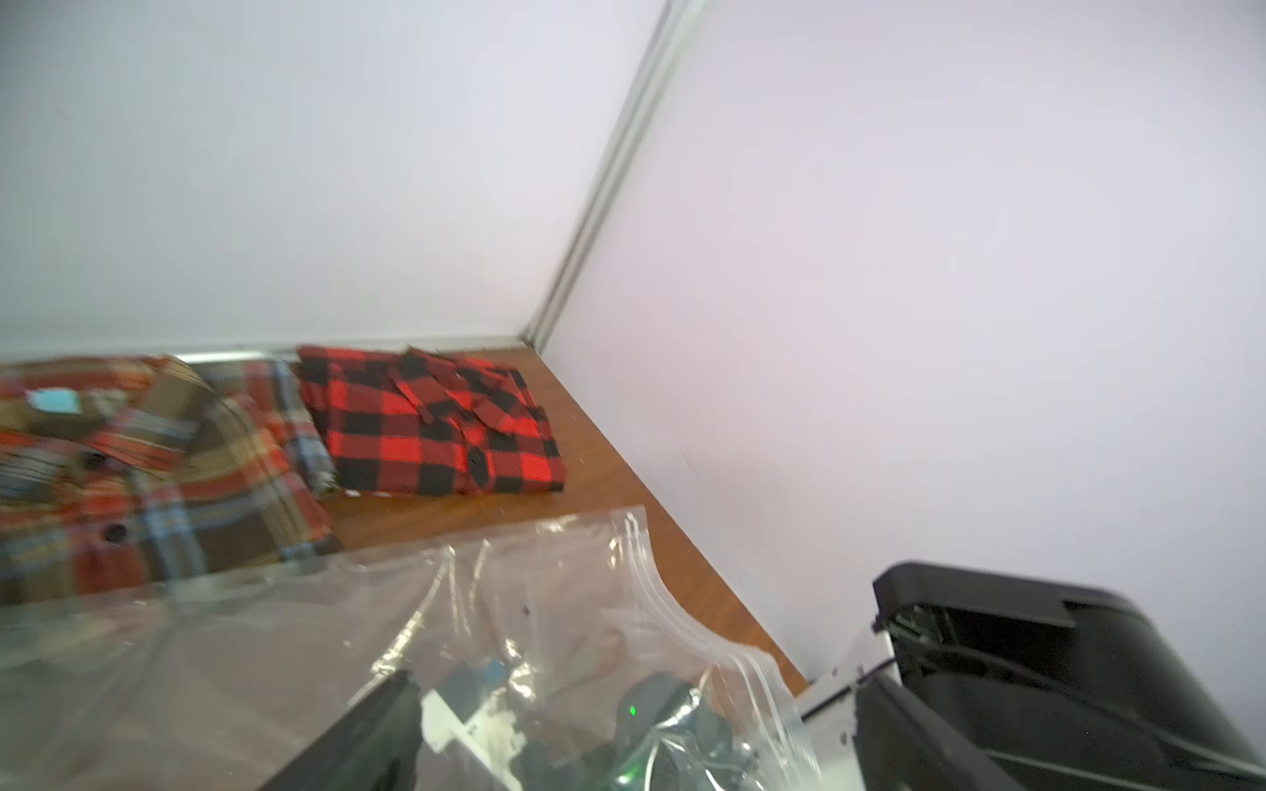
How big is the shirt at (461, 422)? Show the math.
Physical span ≈ 26.2 cm
Edges: (314, 419), (548, 424)
Span in the image = √((548 − 314)² + (424 − 419)²) = 234 px
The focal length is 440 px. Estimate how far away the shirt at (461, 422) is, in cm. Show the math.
Depth = focal length × physical span / span in the image = 440 × 26.2 / 234 = 49.3 cm
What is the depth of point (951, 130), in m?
0.419
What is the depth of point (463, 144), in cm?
50.7
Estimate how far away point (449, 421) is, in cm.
51.9
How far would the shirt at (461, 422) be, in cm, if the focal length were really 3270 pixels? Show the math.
Depth = focal length × physical span / span in the image = 3270 × 26.2 / 234 = 366.1 cm
